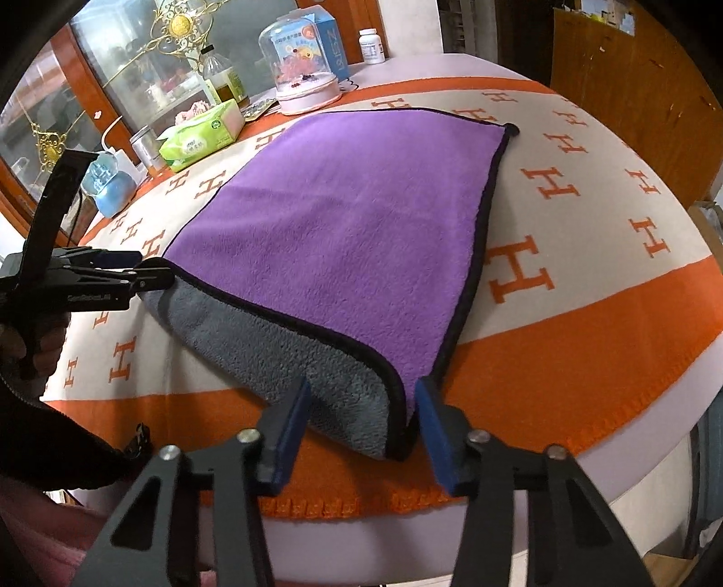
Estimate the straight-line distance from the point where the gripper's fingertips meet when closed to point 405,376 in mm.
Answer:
22

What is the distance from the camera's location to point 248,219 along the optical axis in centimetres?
22.2

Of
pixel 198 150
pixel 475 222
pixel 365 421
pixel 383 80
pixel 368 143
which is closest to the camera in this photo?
pixel 365 421

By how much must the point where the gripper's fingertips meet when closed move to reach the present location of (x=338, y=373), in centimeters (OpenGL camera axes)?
(-1.3, 0.6, -0.2)

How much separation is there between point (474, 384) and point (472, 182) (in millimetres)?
157

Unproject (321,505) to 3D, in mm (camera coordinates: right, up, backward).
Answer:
(-21, -102, -117)

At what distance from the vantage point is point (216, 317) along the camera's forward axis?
6.79 inches

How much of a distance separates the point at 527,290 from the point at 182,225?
34.7cm

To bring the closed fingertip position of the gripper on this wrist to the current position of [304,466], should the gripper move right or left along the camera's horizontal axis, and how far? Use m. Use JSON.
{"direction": "left", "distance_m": 0.032}

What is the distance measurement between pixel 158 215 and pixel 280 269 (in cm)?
28.5

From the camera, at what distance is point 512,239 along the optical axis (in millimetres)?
169

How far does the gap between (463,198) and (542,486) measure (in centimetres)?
19.1

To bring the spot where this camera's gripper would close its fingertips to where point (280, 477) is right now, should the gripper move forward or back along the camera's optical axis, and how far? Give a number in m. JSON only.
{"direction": "back", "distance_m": 0.064}

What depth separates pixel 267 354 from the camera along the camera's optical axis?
0.149 m

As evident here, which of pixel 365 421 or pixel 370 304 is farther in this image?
pixel 370 304

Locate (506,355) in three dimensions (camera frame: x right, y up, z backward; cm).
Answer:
(7.9, -2.5, -13.6)

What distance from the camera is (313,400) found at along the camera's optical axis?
0.132 meters

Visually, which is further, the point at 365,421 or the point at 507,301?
the point at 507,301

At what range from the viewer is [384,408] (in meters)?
0.117

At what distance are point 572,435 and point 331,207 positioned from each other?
0.226 meters

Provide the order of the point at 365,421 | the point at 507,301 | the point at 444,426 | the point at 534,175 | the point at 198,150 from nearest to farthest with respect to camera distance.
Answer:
the point at 444,426 < the point at 365,421 < the point at 507,301 < the point at 534,175 < the point at 198,150

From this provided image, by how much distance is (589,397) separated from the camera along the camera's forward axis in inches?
4.40

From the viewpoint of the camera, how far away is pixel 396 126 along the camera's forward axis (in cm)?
25.6

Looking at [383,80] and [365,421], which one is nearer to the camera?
[365,421]

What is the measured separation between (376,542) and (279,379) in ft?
0.340

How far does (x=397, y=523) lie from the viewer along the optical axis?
10.7 cm

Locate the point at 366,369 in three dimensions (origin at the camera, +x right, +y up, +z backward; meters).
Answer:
(0.002, -0.028, -0.127)
